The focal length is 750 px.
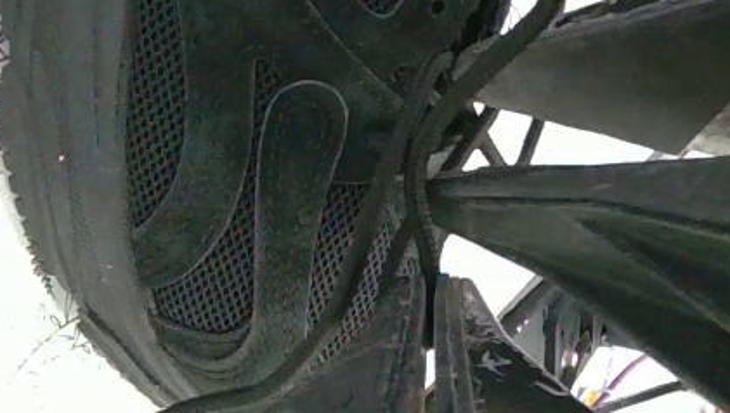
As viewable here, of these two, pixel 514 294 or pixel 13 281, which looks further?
pixel 514 294

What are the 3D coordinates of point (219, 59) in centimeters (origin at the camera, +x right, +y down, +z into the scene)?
(-2.8, -2.9, 15.1)

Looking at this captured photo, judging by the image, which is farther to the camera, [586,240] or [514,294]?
[514,294]

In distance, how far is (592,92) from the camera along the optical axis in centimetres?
14.8

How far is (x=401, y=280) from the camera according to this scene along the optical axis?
5.43 inches

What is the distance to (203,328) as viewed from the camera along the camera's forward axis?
0.165m

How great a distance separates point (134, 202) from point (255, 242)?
0.084 ft

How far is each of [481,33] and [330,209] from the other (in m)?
0.051

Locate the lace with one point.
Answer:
(418, 157)

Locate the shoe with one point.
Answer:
(231, 37)

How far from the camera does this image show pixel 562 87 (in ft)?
0.491

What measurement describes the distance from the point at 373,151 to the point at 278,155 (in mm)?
20

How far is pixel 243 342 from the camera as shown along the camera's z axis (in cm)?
16.6

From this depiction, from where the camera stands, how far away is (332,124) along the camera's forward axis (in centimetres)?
15.6

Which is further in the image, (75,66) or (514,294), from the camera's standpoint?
(514,294)

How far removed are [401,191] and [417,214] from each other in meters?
0.020

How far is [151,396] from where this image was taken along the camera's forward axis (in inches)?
7.31

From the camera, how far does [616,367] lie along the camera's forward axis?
56.3cm

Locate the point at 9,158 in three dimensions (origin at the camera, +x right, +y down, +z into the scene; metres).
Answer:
(-0.075, -0.010, 0.169)
